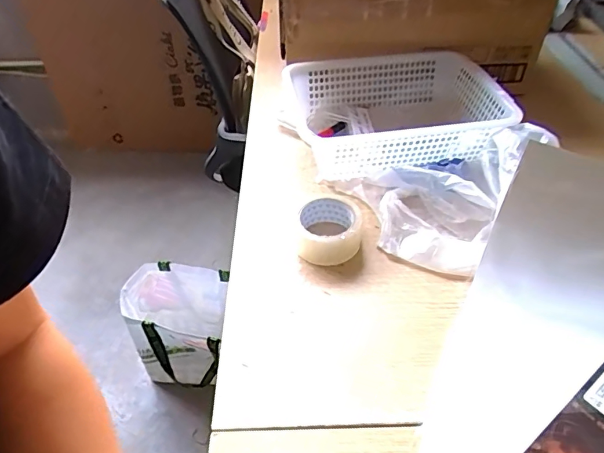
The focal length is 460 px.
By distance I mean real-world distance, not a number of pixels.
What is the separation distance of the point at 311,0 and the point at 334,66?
146 millimetres

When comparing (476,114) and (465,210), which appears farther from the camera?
(476,114)

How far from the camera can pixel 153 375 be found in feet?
4.419

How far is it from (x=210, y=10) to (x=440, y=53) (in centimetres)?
60.6

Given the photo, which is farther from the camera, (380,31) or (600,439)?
(380,31)

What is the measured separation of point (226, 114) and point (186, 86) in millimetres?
1117

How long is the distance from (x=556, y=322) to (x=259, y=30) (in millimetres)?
1135

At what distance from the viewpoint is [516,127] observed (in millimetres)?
701

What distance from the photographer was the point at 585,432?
1.513ft

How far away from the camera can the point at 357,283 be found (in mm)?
619

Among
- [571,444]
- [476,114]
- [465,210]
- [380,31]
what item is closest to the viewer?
[571,444]

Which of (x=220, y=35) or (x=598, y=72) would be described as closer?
(x=598, y=72)

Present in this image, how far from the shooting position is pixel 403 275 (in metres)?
0.629

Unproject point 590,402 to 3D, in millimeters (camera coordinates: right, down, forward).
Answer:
(307, 187, 490)

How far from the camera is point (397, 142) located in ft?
2.324

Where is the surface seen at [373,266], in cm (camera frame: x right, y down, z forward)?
(10.0, 5.6, 64.6)

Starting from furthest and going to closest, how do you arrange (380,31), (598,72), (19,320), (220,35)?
1. (220,35)
2. (598,72)
3. (380,31)
4. (19,320)

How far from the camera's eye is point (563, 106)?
0.886 meters

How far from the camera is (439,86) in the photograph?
909 mm

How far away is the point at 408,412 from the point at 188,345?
889mm

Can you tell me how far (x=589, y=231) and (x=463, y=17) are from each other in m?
0.449

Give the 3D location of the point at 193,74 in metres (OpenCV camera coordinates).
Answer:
(-0.499, -0.702, 2.128)

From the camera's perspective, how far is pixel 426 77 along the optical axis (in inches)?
35.82
